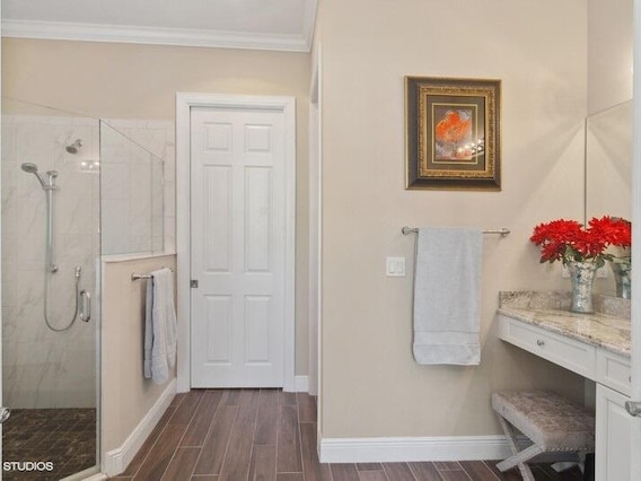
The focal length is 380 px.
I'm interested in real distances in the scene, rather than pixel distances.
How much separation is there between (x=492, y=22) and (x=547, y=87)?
1.66 ft

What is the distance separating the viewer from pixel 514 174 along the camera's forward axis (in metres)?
2.24

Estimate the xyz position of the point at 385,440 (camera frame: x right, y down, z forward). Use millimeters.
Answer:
(371, 1147, 2167)

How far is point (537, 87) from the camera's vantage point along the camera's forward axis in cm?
225

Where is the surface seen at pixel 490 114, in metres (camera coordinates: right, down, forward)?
(0.99, -0.73, 2.21)

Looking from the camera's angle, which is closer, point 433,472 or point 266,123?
point 433,472

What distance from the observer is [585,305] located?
2.04 metres

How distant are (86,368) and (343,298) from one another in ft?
5.02

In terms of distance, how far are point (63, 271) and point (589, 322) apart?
9.63ft

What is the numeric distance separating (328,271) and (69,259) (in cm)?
160

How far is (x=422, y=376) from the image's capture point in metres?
2.20

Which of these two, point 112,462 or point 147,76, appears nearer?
point 112,462

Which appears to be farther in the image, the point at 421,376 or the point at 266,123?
the point at 266,123

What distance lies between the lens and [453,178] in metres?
2.19

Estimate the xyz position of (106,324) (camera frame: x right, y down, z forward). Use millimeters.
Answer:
(-1152, 453, 2019)

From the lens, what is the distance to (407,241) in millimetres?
2186

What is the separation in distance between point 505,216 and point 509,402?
40.4 inches

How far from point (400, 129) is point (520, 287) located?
1172 mm

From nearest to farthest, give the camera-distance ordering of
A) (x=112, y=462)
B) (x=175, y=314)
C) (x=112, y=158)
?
(x=112, y=462), (x=112, y=158), (x=175, y=314)

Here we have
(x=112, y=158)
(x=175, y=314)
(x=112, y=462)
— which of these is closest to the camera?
(x=112, y=462)

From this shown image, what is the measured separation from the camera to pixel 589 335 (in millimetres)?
1609

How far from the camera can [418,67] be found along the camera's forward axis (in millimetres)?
2191

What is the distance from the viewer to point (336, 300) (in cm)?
215
